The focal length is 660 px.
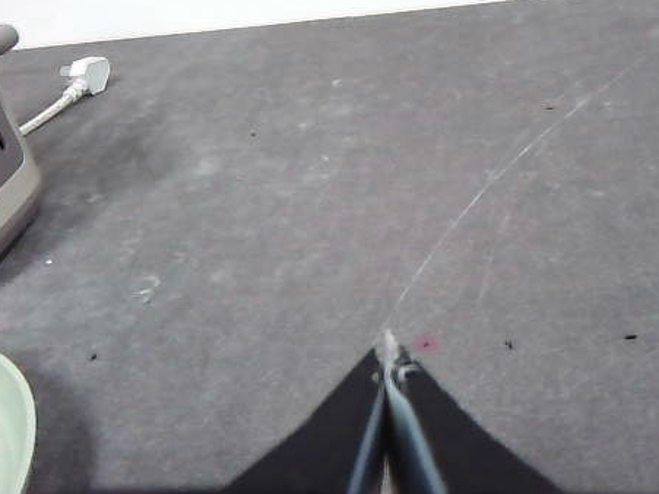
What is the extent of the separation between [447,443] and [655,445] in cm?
18.8

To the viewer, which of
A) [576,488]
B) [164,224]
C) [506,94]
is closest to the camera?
[576,488]

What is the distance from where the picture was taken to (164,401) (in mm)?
300

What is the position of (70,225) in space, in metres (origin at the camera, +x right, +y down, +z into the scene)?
(-0.165, -0.014, 0.442)

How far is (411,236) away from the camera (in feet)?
1.221

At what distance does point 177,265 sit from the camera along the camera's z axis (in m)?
0.385

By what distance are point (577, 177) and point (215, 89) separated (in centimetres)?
34.8

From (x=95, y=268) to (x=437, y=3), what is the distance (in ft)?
1.626

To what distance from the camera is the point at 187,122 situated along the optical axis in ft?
1.822

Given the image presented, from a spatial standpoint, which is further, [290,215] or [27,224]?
[27,224]

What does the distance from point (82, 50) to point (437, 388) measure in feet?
2.522

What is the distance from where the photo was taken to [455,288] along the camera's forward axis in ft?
1.078

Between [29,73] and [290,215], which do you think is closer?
[290,215]

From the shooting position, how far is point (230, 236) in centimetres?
40.3

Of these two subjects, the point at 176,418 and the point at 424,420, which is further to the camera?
the point at 176,418

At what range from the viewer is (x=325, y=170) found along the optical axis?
0.451 metres

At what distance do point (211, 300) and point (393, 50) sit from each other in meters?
0.372

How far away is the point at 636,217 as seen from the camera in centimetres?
35.2

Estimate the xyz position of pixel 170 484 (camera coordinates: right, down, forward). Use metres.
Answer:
(-0.061, 0.092, 0.263)

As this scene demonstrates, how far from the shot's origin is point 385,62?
1.989ft

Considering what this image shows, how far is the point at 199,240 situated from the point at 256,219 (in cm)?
3.6

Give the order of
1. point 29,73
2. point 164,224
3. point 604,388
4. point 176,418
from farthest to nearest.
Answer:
point 29,73, point 164,224, point 176,418, point 604,388

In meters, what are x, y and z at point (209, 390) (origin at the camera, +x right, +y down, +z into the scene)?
(-0.053, 0.064, 0.300)
